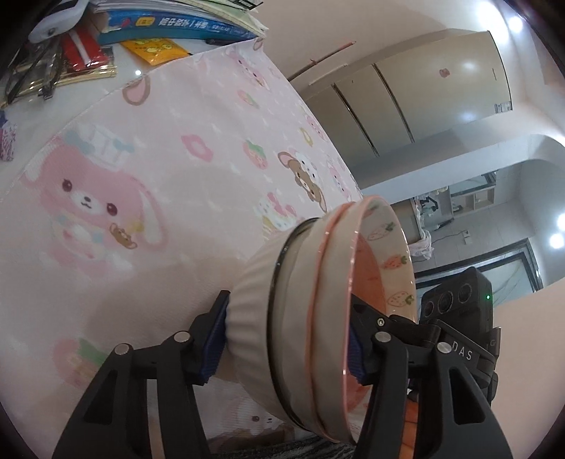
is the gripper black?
yes, it's black
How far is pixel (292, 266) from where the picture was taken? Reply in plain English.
Along the camera's viewing axis, pixel (292, 266) is 7.5 cm out.
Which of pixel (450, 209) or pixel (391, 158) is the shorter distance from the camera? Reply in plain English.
In this photo, of pixel (450, 209) and pixel (391, 158), the one closer to the camera is pixel (391, 158).
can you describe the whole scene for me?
a black gripper is reaching toward some nested bowls on a table with a cartoon-print cover. books and small packets are piled at one corner of the table. pale cabinets and bright ceiling lights show in the background, all bent by a wide fisheye view.
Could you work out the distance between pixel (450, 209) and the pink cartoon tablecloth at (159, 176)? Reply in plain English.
The Euclidean distance from pixel (450, 209) to the pink cartoon tablecloth at (159, 176) measures 260.9 cm.
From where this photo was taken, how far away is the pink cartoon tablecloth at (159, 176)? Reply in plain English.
The pink cartoon tablecloth at (159, 176) lies at roughly 10.8 cm from the camera.
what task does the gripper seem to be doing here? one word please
stacking
